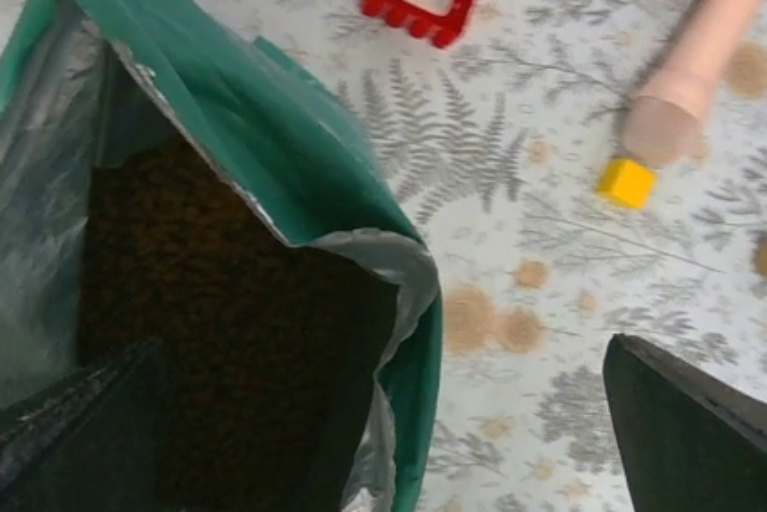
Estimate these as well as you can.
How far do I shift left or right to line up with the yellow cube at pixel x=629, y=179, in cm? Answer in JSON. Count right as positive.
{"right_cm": 15.4}
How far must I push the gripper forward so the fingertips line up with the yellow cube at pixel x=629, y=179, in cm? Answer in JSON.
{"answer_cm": 27.9}
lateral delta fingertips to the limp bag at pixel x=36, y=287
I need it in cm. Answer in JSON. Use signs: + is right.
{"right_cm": -8.1}
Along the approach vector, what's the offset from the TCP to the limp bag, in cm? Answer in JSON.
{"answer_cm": 2.8}
